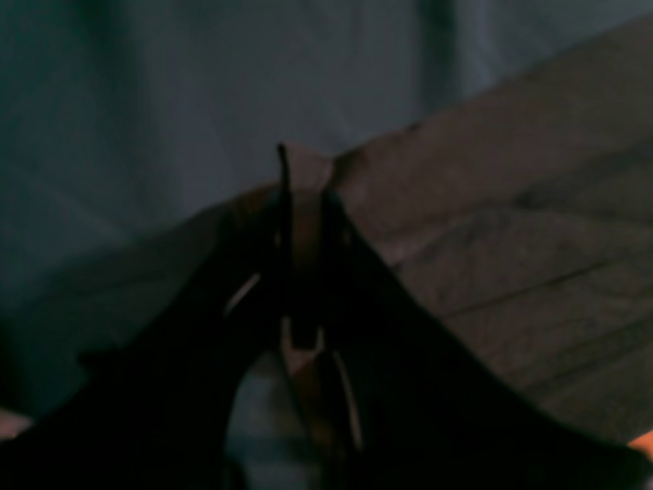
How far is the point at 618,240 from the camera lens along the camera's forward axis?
210 millimetres

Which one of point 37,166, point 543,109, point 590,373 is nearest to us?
point 37,166

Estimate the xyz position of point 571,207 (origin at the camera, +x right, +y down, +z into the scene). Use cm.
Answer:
(12.7, -1.9, 20.0)

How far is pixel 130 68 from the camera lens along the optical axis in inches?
5.67

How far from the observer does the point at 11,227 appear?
0.14 metres

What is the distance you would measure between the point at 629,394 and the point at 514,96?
190mm

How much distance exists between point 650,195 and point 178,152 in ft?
0.81

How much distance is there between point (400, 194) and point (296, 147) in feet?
0.17

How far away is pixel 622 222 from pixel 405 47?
0.15 m

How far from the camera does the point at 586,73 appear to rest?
188 mm

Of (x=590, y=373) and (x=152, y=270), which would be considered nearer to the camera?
(x=152, y=270)

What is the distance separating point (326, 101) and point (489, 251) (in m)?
0.11

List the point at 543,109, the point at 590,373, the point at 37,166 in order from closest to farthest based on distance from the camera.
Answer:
the point at 37,166, the point at 543,109, the point at 590,373

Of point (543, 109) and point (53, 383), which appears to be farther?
point (543, 109)

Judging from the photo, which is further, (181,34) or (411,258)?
(411,258)

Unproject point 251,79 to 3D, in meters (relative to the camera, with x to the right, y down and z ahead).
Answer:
(-0.032, -0.070, 0.155)

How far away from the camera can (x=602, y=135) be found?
0.19 meters

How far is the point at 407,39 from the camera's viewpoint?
0.17m

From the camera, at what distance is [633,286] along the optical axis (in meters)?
0.22

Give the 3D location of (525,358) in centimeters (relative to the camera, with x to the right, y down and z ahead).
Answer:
(10.8, 6.2, 20.8)

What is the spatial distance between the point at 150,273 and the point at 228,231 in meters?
0.04

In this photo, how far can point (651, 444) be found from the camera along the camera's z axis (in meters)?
0.24

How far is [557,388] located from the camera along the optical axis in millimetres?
216
